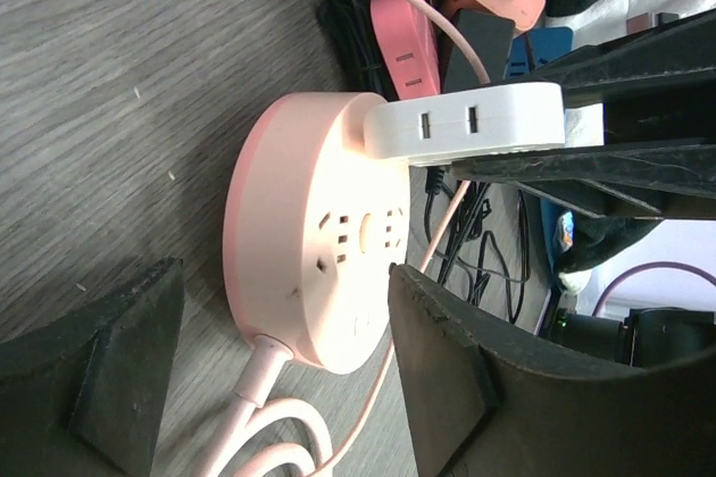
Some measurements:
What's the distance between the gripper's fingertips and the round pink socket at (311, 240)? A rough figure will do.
2 centimetres
